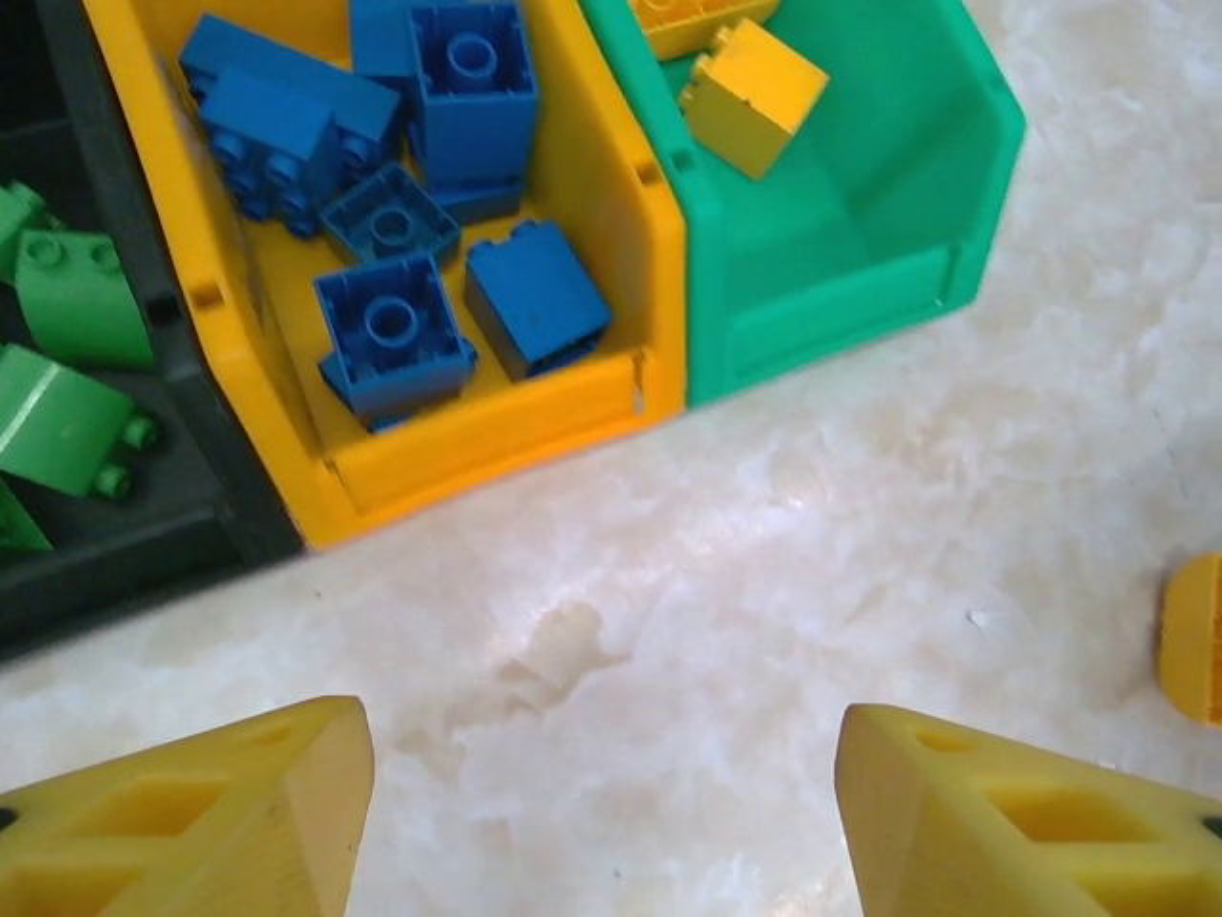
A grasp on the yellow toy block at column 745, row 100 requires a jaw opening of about 4.5 cm.
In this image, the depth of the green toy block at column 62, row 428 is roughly 20.5 cm.
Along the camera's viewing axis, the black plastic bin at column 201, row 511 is 19.2 cm out.
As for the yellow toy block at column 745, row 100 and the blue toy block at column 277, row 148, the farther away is the yellow toy block.
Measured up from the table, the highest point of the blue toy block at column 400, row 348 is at 6.2 cm.
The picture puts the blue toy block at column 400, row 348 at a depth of 19.7 cm.
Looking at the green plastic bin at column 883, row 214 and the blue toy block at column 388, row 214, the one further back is the green plastic bin.
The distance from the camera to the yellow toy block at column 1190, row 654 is 27.4 cm.
